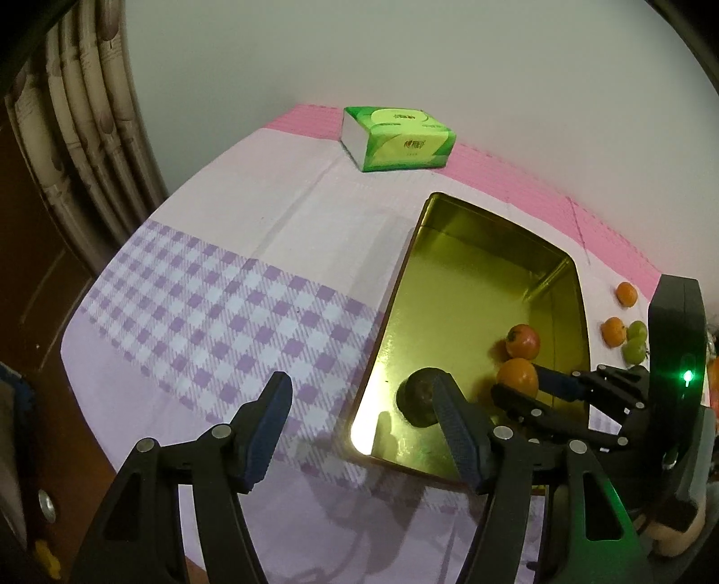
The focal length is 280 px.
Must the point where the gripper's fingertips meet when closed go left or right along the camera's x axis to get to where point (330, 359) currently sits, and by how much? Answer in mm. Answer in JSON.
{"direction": "left", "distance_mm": 22}

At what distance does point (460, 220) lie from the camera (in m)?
0.26

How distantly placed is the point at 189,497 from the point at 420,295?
0.805ft

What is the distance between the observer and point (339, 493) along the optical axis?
0.15 metres

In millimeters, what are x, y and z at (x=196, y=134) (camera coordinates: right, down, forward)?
(-468, -484, 574)

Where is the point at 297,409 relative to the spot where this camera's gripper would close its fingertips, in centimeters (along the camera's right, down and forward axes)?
(-4.3, 3.8, 4.6)

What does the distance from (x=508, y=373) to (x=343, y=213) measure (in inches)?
8.56

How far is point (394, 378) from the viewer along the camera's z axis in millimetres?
195

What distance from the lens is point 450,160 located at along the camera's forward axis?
0.38m

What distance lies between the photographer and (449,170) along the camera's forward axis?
1.185 ft

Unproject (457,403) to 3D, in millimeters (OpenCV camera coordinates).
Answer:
(34, 35, 90)

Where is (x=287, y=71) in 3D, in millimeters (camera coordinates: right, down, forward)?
(-147, -463, 391)

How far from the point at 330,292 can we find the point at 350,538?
190mm

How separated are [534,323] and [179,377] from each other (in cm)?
32.0

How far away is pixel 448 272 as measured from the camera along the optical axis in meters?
0.25

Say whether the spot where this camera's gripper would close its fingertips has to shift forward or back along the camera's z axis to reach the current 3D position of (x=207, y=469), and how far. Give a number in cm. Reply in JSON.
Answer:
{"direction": "back", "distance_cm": 7.5}

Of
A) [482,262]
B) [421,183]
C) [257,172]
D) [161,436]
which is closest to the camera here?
[161,436]

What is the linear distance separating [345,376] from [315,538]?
0.12 meters

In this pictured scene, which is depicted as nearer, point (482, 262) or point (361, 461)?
point (361, 461)

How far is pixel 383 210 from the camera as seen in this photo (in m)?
0.29

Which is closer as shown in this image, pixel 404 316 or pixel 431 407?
pixel 431 407

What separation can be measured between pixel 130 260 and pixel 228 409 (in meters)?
0.20

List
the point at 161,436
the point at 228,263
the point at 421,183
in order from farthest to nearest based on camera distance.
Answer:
1. the point at 421,183
2. the point at 228,263
3. the point at 161,436

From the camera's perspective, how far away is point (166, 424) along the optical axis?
0.500ft

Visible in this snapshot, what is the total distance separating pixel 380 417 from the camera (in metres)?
0.18

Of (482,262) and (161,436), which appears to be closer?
(161,436)

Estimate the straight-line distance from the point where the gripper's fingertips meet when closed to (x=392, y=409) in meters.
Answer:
0.07
